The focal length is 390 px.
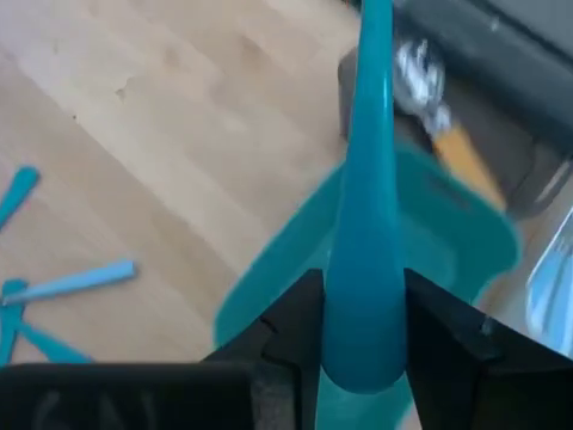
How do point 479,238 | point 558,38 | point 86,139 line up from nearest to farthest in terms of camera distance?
1. point 479,238
2. point 86,139
3. point 558,38

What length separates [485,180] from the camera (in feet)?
1.111

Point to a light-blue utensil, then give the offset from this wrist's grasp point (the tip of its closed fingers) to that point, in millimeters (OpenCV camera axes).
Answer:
(368, 179), offset (-1, -27, -20)

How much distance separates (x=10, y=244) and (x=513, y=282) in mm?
429

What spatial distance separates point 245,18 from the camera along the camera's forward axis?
1.420 feet

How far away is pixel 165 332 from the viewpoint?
327 millimetres

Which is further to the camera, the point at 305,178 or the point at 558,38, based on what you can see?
the point at 558,38

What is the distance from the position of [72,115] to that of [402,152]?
0.322m

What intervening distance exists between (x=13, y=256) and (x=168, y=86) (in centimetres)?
21.0

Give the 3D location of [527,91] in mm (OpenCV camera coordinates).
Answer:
(222, -114, 338)

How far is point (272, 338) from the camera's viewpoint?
0.217 feet

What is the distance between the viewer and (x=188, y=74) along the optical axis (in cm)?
41.0

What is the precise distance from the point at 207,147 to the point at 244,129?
0.040 m

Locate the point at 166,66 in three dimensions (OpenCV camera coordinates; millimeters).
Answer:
(-124, -155, 414)

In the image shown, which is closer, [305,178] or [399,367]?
[399,367]

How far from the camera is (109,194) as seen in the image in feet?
1.210

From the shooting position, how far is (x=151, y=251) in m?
0.350

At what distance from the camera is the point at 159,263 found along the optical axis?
0.346 metres
